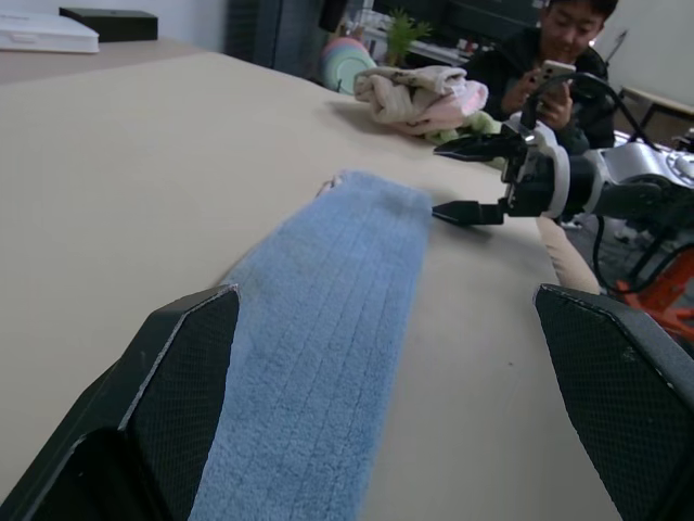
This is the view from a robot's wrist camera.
How far away from the viewer does the seated person sit in cm?

119.1 centimetres

In this image, which is closer: the point at column 270, row 290 or the point at column 408, row 151?

the point at column 270, row 290

